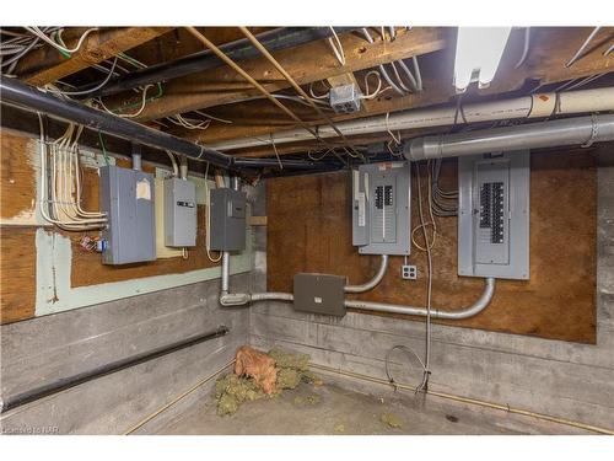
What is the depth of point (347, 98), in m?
1.27
